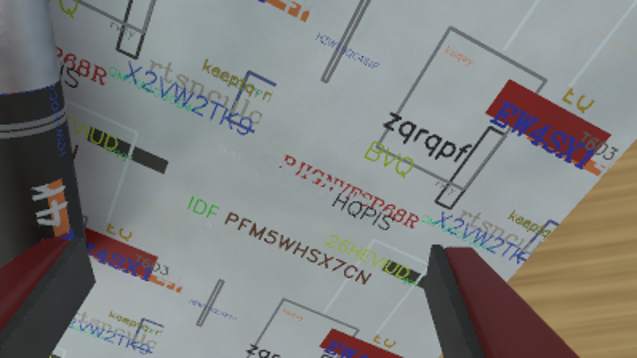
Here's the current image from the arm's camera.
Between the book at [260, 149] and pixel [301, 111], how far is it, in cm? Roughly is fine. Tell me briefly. Just about 1 cm.
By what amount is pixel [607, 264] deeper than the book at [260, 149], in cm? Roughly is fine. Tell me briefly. Roughly 3 cm farther from the camera.
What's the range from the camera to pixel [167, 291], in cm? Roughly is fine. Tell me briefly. Approximately 11 cm.
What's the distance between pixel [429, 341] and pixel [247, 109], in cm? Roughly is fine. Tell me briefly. Best guess: 7 cm.
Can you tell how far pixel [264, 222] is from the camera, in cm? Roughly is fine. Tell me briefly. Roughly 10 cm from the viewpoint.
